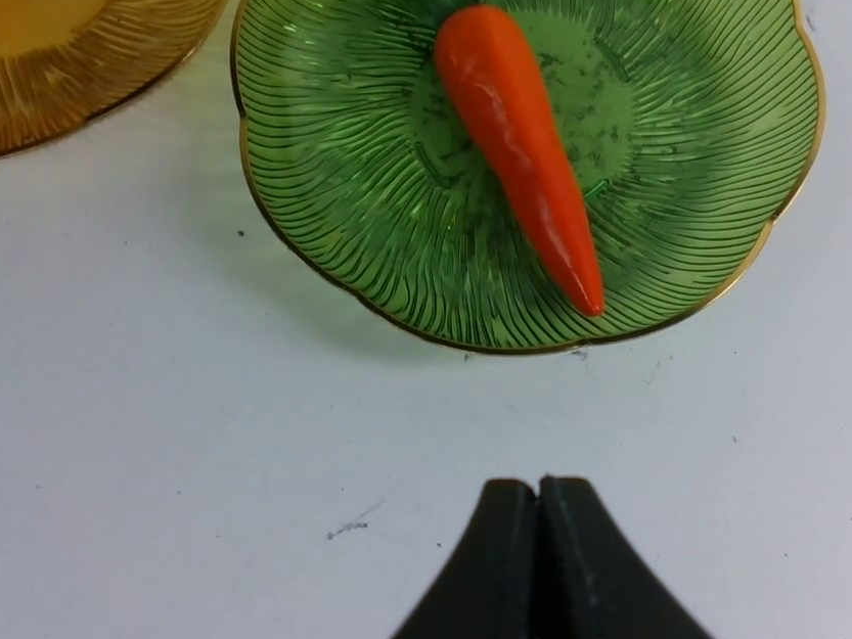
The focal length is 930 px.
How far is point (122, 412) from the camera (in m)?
0.377
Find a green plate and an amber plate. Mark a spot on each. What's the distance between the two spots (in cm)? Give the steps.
Green plate: at (652, 5), depth ≈ 40.8 cm
Amber plate: at (79, 10), depth ≈ 38.9 cm
Gap in the image plane ≈ 24.3 cm
Depth gap = 40.8 - 38.9 = 1.9 cm
Distance = √(gap in the image plane² + depth gap²) = √(24.3² + 1.9²) = 24.4 cm
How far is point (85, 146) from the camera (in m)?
0.398
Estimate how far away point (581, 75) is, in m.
0.407
